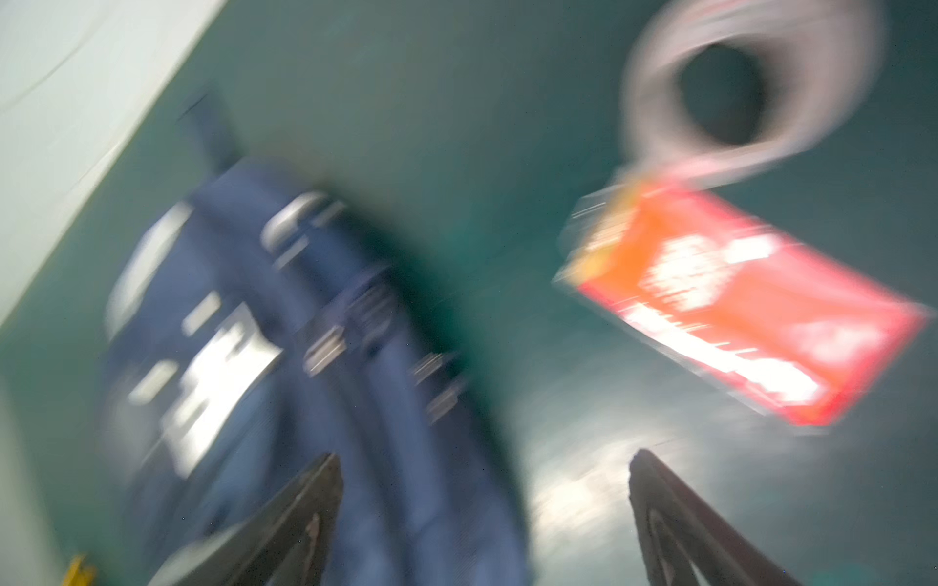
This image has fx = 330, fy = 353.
What is the current distance between the fingertips and the bag located at [268, 361], in metres?
=> The separation between the fingertips and the bag located at [268, 361] measures 0.211 m.
Along the approach direction, how far must the gripper still advance to reach the red pouch located at [770, 316], in metres?
=> The gripper's remaining advance to be level with the red pouch located at [770, 316] is 0.106 m.
Lateral offset, tool tip to the red pouch located at [770, 316], in metres?
=> The left/right displacement of the red pouch located at [770, 316] relative to the tool tip is 0.176 m right.
